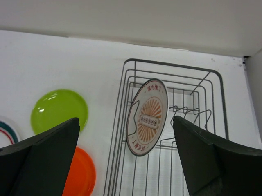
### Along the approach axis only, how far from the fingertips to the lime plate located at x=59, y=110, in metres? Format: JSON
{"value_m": 0.18}

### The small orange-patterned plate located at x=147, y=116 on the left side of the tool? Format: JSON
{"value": false}

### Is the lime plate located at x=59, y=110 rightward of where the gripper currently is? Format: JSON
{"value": false}

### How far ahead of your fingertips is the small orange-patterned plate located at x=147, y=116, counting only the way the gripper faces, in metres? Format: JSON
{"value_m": 0.13}

